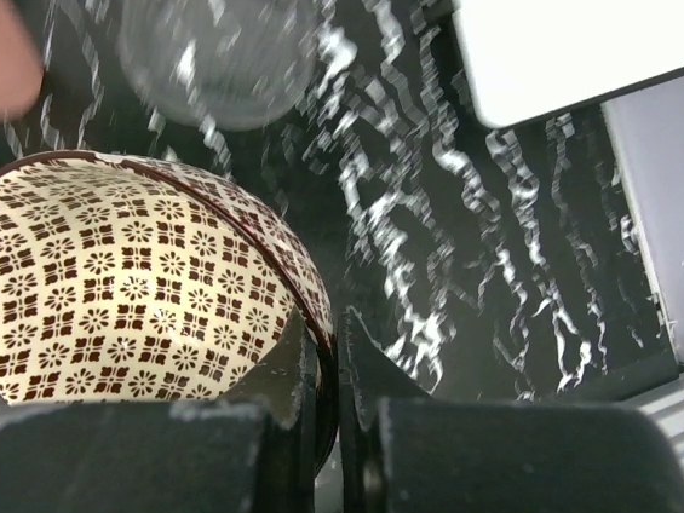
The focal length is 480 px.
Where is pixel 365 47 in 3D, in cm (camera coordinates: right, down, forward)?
(2.0, -18.2, 41.2)

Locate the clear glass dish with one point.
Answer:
(216,39)

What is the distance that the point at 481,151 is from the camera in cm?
43.5

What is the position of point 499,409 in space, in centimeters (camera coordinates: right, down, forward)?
(1.1, 1.1, 3.4)

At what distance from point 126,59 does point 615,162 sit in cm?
45.7

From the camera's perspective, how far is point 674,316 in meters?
0.524

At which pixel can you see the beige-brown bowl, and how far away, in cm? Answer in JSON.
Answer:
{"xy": [125, 287], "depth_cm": 17.0}

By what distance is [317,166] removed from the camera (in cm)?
39.7

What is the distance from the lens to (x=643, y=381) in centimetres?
48.2

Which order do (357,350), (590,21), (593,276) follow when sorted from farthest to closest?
(593,276)
(590,21)
(357,350)

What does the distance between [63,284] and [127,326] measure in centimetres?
2.6

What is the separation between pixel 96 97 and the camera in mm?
357

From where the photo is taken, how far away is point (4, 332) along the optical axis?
15.4 centimetres

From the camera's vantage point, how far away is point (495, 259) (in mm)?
434

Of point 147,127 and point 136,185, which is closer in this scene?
point 136,185

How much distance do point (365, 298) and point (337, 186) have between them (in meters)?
0.097

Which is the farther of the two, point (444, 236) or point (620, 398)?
point (620, 398)

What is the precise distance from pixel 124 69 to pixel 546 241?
1.294 ft

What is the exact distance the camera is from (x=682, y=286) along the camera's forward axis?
510mm
